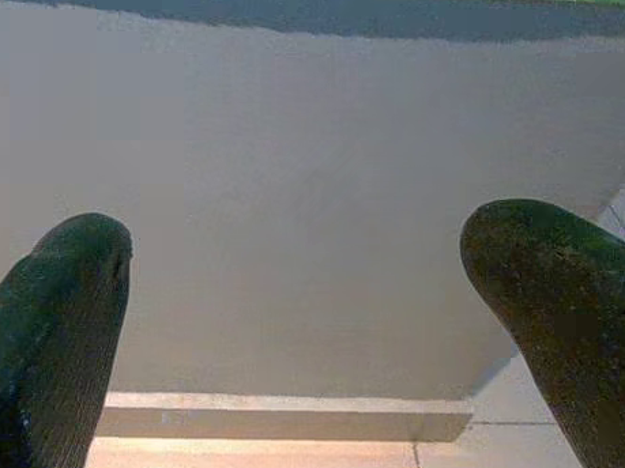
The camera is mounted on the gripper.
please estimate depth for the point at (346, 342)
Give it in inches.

approximately 24.3 inches

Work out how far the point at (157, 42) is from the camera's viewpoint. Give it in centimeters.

approximately 32.9 centimeters

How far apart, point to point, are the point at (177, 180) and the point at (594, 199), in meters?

approximately 0.346 meters

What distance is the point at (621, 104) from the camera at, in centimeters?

approximately 40.2 centimeters

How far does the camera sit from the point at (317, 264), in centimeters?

approximately 50.6 centimeters

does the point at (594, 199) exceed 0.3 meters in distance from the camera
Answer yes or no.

yes

